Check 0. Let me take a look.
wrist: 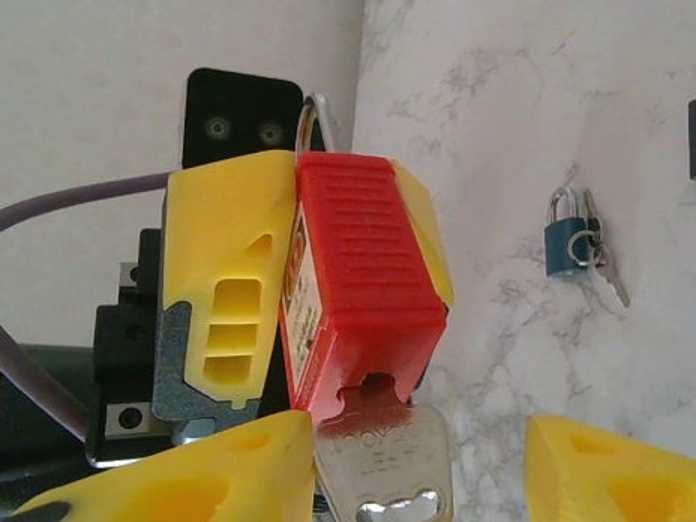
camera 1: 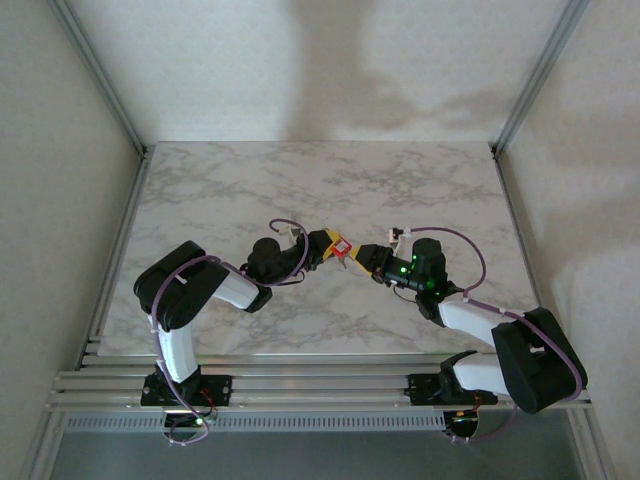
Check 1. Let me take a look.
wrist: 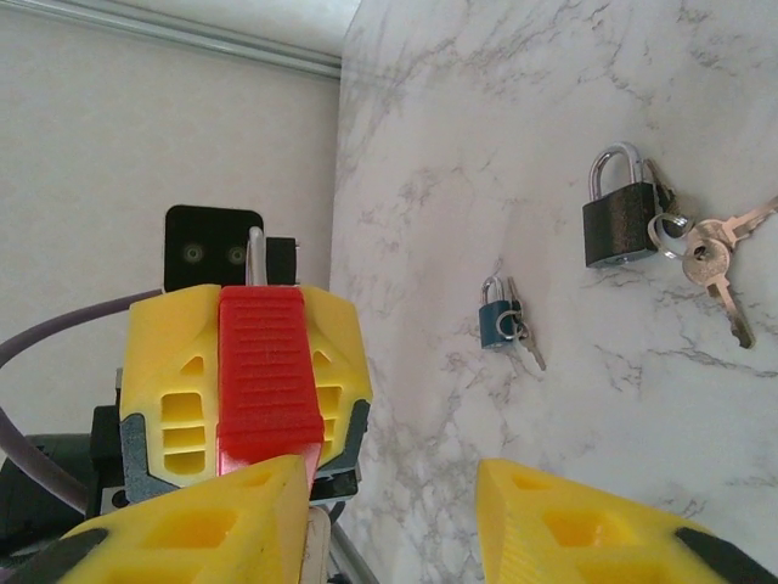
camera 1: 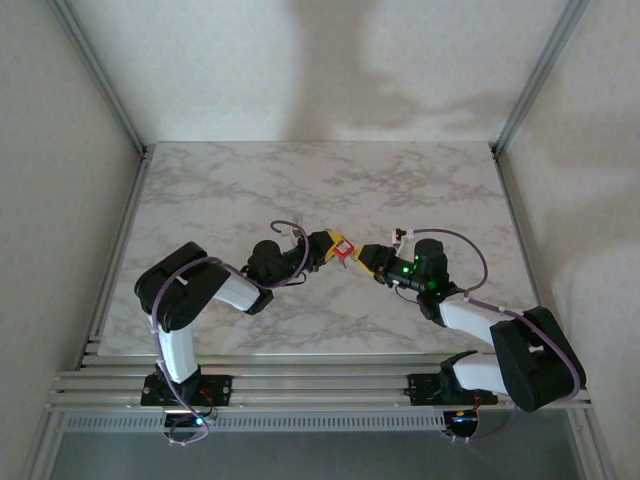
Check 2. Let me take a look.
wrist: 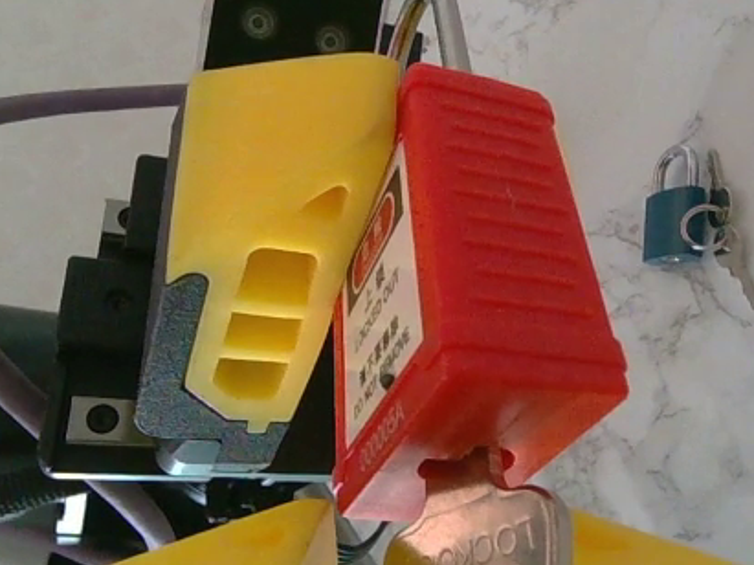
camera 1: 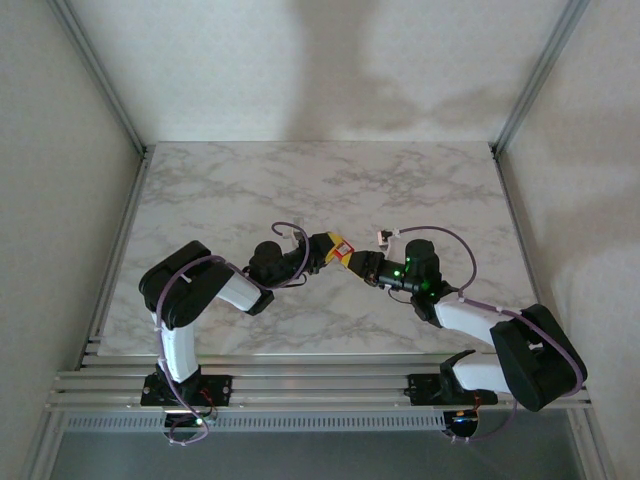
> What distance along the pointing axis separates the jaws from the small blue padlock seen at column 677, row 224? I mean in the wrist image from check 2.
about 15.9 centimetres
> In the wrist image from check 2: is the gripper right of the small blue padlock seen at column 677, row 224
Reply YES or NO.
NO
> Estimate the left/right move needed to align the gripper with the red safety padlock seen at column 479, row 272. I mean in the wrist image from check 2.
right by 0.5 centimetres
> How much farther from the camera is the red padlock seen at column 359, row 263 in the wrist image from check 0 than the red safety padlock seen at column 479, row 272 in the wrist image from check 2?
3.1 centimetres
